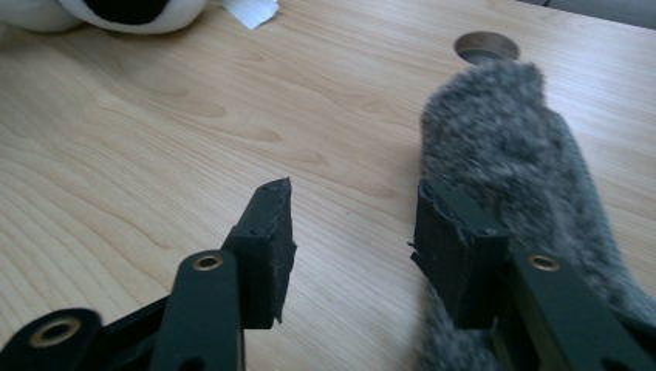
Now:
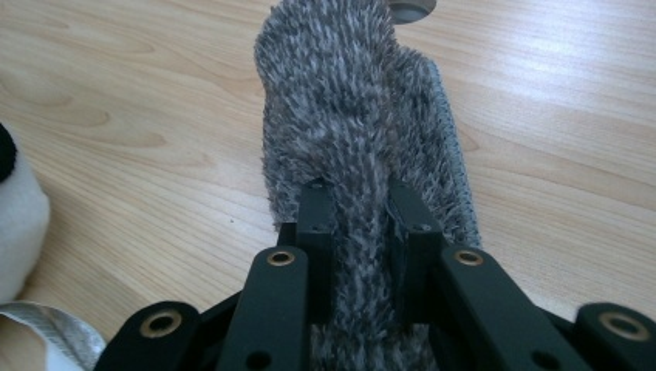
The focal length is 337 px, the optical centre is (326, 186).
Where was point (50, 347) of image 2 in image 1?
hidden
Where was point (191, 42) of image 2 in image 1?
[297, 57]
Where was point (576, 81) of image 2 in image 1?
[653, 133]
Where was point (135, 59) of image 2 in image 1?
[246, 65]
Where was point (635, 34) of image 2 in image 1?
out of view
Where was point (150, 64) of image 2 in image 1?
[261, 71]
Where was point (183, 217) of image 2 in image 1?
[302, 204]
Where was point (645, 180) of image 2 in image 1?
out of view
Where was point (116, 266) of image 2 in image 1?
hidden
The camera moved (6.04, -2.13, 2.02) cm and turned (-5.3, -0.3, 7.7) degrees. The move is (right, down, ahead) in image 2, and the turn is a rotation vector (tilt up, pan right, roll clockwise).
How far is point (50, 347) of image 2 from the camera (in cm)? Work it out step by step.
In image 1: hidden, so can't triangulate
Estimated depth ≈ 14.4 cm
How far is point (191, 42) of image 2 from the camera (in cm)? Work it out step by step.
In image 1: (297, 57)
Lens distortion: small
With the camera's turn undone = (297, 57) rotated by (5.3, 0.3, -7.7) degrees = (278, 25)
Shift in x = 278 - 191 = 87 px
Pixels from centre = 278 - 326 = -48 px
Depth = (focal length * move right - pixels from centre * move ahead) / shift = (337 * 6.04 - (-48) * 2.02) / 87 = (2035.48 - (-96.96)) / 87 = 2132.44 / 87 = 24.5 cm
